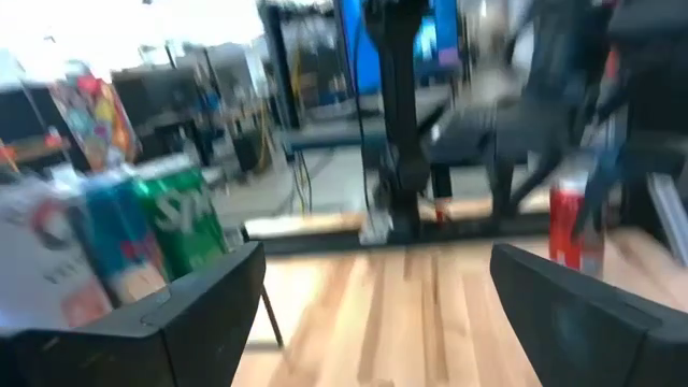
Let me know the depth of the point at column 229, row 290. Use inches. That's 3.2 inches.
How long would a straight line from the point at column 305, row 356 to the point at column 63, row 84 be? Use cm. About 552.0 centimetres.
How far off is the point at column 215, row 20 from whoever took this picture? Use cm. Roughly 461.0 centimetres from the viewpoint.
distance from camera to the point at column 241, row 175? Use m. Approximately 4.653 metres.
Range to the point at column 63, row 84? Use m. 4.356 metres, roughly.
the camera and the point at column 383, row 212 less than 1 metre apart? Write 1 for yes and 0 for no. 1
